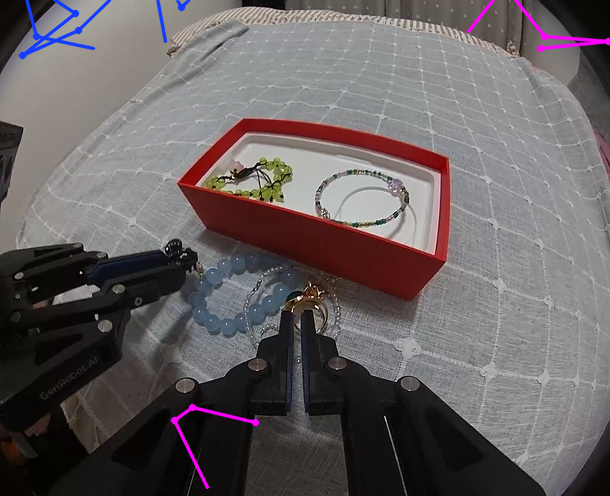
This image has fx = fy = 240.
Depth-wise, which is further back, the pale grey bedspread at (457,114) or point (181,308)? pale grey bedspread at (457,114)
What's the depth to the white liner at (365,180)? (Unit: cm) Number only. 16.5
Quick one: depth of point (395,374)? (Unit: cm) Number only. 12.8
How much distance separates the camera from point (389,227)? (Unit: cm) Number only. 14.5
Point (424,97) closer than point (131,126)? Yes
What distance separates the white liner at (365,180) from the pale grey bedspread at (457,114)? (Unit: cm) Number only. 34.5
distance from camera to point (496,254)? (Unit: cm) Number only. 16.1
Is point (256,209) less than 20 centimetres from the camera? Yes
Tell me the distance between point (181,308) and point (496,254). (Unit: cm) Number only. 27.8
